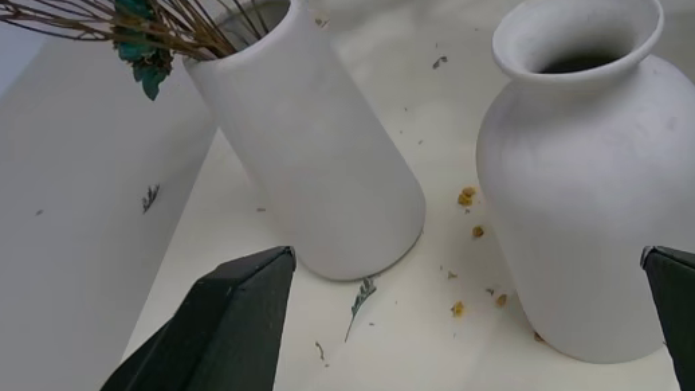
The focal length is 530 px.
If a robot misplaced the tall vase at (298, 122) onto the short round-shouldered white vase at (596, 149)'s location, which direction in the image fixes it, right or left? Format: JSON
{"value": "left"}
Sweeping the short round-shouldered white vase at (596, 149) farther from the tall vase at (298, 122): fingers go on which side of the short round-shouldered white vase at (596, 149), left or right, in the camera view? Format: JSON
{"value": "left"}
